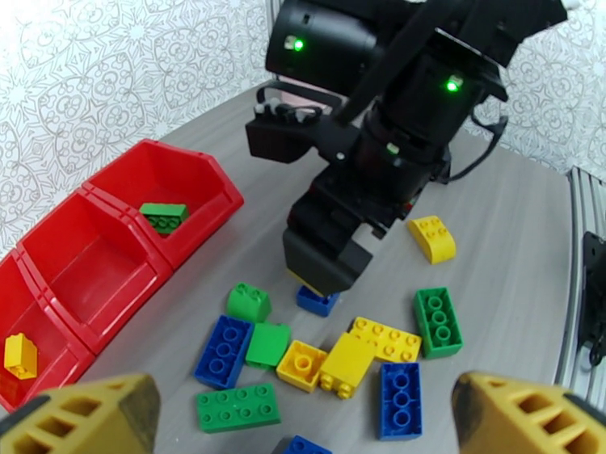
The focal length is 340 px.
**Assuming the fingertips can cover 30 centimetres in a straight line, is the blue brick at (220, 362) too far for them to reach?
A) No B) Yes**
A

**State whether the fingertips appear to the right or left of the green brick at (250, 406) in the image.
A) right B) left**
A

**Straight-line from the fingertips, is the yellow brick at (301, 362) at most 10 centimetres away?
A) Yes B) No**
B

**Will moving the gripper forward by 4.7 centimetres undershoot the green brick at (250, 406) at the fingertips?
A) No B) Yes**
B

